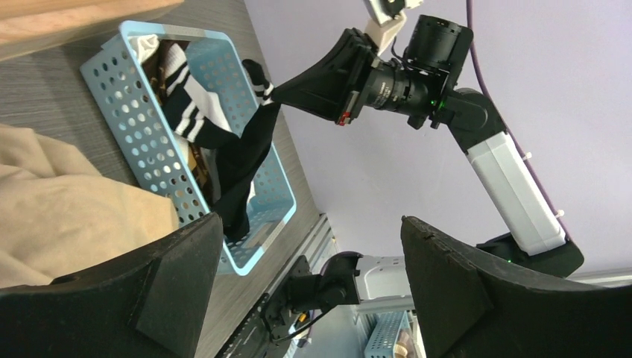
From where the picture was taken, pixel x=522, y=88 is about 66.7 centimeters away.
The estimated distance from pixel x=314, y=23 to pixel x=526, y=253 is 63.1 centimeters.
Measured from the camera, pixel x=314, y=23 sits behind pixel x=201, y=53 by 26.3 centimeters.
Going straight from pixel x=572, y=175 to pixel x=621, y=186 covers 9.1 centimeters.
Pixel x=572, y=175 has a depth from the camera of 68.7 centimeters.
